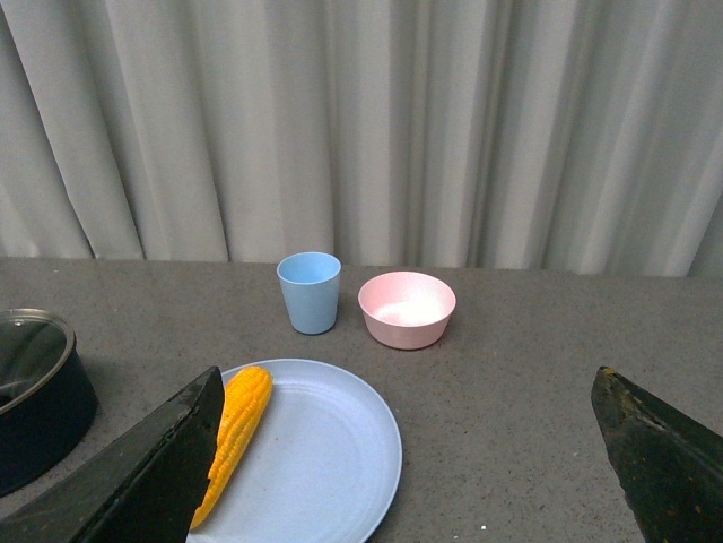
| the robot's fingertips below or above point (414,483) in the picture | above |
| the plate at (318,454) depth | 41 cm |
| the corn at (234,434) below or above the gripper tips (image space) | below |
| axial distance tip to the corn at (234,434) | 19 cm |
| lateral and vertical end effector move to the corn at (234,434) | 12 cm left and 24 cm down |
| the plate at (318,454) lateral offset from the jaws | 5 cm left |
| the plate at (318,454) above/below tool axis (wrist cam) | 27 cm down |
